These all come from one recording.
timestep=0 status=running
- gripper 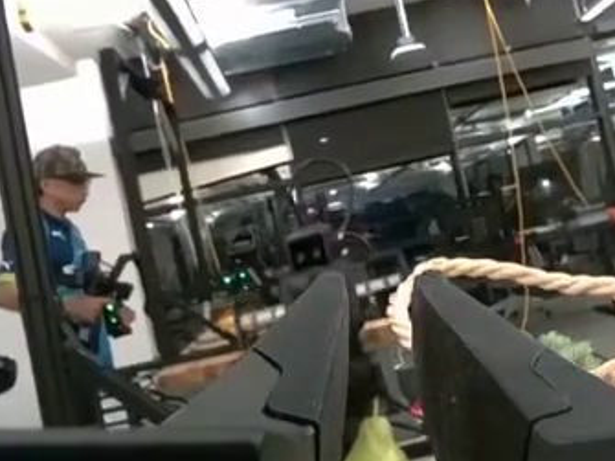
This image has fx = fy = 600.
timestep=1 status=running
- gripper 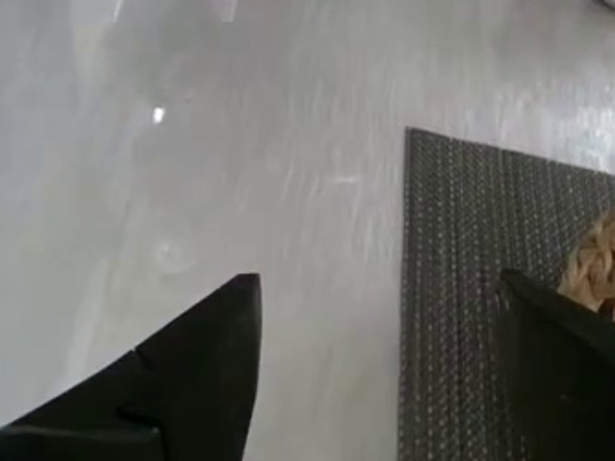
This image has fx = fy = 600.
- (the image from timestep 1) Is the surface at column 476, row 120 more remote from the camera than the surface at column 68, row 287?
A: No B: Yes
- B
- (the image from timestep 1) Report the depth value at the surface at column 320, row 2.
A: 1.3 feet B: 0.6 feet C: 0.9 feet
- A
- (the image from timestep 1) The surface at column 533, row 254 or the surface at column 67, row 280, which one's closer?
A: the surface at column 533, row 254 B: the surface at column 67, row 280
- B
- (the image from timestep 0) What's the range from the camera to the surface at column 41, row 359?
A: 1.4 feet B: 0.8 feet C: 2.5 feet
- C
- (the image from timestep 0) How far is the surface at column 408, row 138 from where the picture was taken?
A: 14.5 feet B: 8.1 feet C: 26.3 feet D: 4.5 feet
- A
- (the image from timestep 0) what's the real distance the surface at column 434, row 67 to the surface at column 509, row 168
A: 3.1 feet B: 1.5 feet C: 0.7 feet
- A
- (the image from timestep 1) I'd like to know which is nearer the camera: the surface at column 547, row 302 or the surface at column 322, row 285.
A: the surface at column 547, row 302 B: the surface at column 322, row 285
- A
